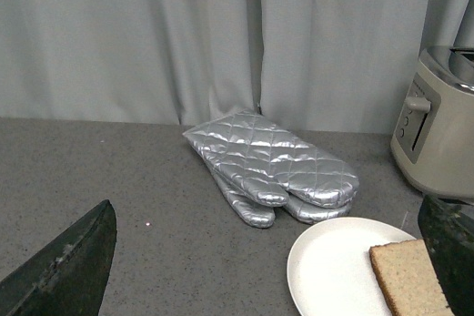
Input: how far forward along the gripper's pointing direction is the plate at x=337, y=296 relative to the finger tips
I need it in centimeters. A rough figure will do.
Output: Approximately 18 cm
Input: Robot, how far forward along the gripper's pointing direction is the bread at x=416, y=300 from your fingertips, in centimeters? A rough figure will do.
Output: Approximately 16 cm
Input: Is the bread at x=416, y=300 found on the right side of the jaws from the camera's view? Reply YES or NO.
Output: YES
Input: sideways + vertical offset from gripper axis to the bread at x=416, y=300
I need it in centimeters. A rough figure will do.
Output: Right: 18 cm; down: 26 cm
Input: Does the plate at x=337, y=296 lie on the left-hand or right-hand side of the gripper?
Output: Right
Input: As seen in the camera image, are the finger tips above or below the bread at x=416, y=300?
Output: Above
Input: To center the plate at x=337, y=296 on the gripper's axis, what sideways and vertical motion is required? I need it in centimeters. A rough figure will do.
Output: Right: 11 cm; down: 28 cm
